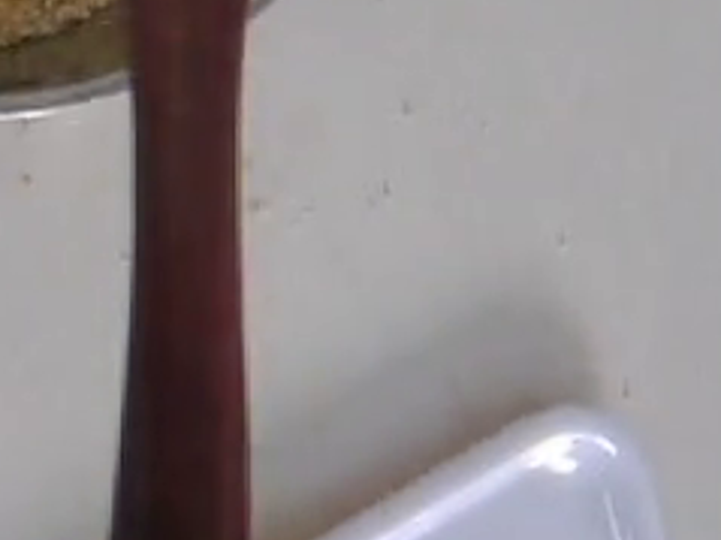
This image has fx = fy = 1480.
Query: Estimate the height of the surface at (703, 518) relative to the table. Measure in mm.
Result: It's 0 millimeters up.
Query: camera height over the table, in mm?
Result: The camera is at 245 millimeters.
